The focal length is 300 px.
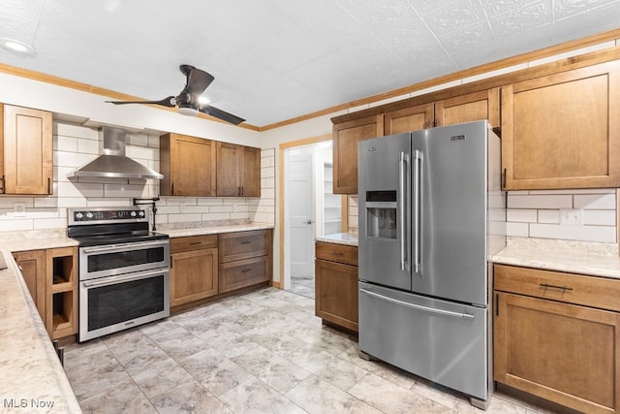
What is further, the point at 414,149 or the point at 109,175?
the point at 109,175

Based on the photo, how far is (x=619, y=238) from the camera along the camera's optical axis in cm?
201

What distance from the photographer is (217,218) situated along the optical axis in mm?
4367

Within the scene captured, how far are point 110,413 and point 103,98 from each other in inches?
111

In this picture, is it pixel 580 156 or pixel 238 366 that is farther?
pixel 238 366

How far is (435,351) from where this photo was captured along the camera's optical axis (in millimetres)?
2027

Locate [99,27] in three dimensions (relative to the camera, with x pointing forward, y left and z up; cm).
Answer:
(198, 140, 119)

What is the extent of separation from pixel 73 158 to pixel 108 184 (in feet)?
1.31

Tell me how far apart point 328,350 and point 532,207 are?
2024mm

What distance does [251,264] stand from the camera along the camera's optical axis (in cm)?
416

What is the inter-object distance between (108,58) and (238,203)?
8.48 feet

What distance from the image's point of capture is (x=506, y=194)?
7.97 feet

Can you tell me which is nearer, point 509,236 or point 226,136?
point 509,236

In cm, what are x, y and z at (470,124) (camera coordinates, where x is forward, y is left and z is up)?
(187, -101, 52)

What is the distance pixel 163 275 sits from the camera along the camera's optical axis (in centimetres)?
317

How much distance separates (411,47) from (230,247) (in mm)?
2986

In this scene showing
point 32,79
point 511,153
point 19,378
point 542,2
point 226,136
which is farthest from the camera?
point 226,136

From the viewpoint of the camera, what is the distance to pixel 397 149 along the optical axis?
219cm

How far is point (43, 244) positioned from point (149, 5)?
84.1 inches

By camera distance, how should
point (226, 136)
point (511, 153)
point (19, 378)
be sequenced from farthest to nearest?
point (226, 136), point (511, 153), point (19, 378)

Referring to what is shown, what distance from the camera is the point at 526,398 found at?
1923 millimetres

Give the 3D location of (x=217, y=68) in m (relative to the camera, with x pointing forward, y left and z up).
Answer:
(2.56, 0.80, 1.19)

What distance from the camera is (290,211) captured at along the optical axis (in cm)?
491
